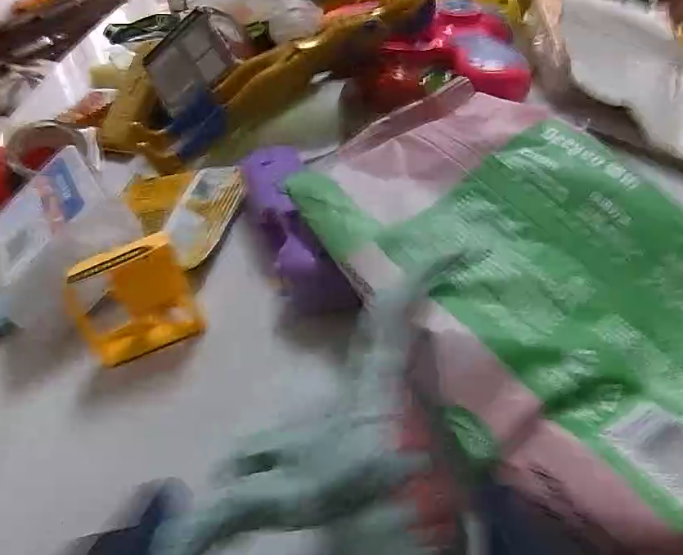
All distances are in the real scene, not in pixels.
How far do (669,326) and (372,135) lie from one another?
11.8 cm

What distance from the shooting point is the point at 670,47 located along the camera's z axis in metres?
0.262

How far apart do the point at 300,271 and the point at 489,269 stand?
0.204 ft

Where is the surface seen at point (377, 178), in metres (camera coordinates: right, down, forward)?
(0.012, -0.034, 0.168)

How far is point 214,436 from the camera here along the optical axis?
147 mm

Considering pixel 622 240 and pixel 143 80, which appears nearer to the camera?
pixel 622 240

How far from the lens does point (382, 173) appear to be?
0.553 ft

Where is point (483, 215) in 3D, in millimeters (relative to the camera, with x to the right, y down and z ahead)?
(43, -20, 149)

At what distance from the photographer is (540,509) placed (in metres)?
0.098

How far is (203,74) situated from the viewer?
0.254 metres

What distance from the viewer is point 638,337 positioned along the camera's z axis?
114 mm

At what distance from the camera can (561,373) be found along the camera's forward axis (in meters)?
0.111

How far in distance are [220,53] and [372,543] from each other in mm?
254

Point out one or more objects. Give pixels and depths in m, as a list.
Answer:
- toy dinosaur (366, 485): 0.097 m

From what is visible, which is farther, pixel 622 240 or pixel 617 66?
pixel 617 66

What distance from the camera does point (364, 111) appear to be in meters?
0.252

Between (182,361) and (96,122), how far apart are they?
0.231 metres

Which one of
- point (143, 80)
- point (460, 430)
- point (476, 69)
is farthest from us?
point (143, 80)
